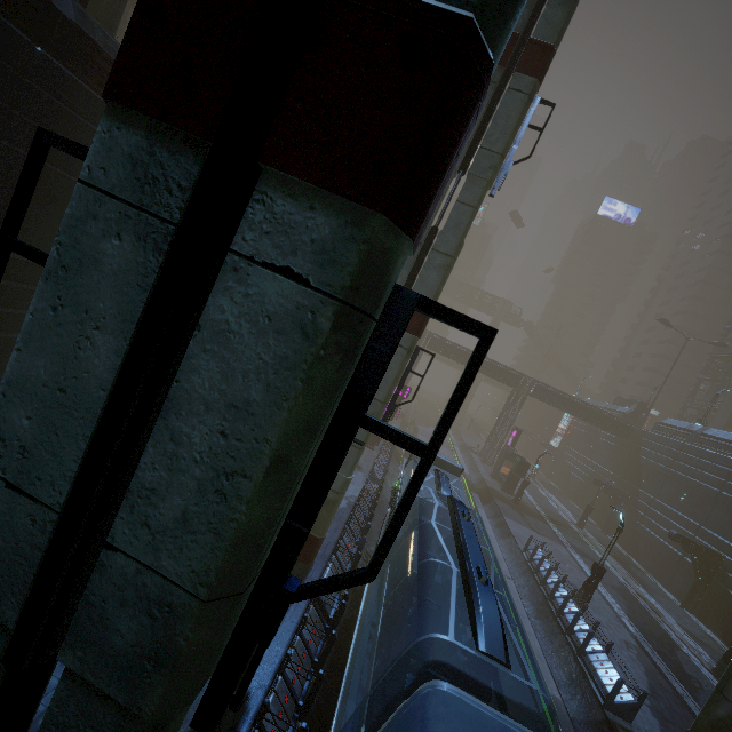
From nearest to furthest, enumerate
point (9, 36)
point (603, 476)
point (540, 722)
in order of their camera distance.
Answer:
point (9, 36)
point (540, 722)
point (603, 476)

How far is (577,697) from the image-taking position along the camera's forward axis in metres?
13.9

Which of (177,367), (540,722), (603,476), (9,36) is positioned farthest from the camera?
(603,476)

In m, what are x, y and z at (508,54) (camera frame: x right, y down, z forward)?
(4.58, -10.03, 11.77)

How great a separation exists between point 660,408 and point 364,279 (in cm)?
8864

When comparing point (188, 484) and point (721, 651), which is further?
point (721, 651)

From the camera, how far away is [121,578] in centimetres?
232

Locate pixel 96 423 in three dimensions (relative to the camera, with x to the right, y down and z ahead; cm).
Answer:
(-172, 37, 234)

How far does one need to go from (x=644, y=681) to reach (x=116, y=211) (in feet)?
79.2

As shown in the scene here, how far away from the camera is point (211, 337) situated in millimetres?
2201

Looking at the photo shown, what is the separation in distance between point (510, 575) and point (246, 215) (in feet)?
78.8

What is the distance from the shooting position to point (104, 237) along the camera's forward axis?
2297 millimetres

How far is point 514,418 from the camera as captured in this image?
45.2 m

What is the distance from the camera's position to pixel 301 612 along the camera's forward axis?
439 inches

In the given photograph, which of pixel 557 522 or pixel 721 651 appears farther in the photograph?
pixel 557 522

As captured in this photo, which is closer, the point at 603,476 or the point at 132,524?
the point at 132,524

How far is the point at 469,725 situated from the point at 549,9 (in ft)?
58.9

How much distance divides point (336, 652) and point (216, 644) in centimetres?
1103

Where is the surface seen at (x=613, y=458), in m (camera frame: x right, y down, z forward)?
(29.85, 11.10, 44.12)

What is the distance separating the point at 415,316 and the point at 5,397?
35.8 feet

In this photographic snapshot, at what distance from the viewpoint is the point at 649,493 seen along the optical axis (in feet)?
120

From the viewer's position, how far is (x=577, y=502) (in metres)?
47.4

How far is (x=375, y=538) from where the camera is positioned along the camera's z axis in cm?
1891
